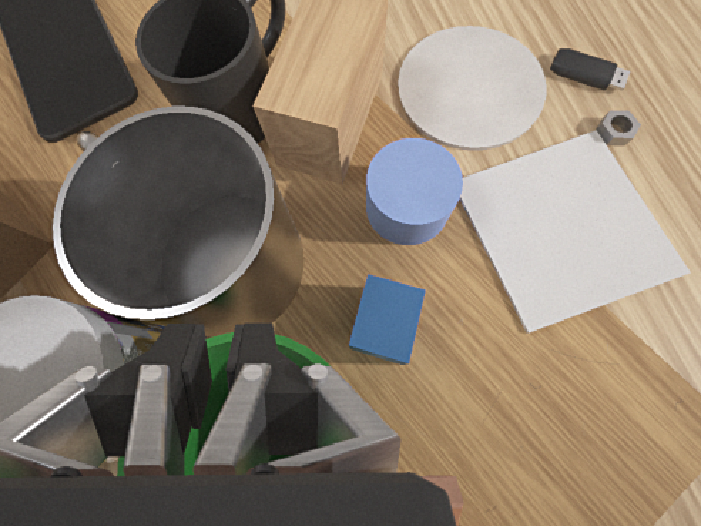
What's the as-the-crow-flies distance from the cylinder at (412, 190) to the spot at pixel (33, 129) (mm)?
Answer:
Roughly 274 mm.
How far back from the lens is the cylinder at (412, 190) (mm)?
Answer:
Its depth is about 239 mm.
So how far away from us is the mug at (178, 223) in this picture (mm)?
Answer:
Close to 274 mm.
